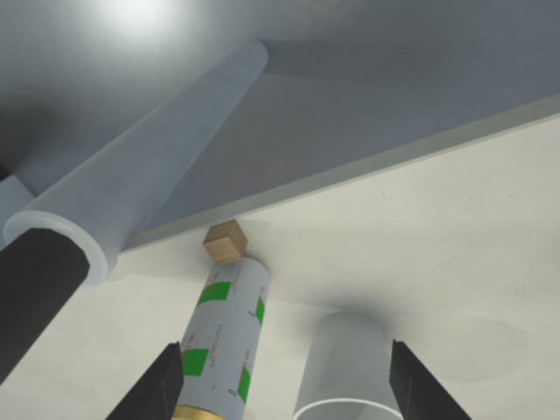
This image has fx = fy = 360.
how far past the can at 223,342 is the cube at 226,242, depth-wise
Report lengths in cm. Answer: 3.9
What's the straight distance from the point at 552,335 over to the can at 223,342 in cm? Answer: 28.3
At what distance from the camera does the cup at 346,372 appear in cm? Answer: 26.3
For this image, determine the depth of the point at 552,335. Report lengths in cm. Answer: 30.8
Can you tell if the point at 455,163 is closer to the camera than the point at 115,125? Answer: Yes
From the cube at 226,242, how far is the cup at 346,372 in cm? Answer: 13.0
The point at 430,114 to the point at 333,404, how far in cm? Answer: 97.4
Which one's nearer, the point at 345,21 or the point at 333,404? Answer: point at 333,404
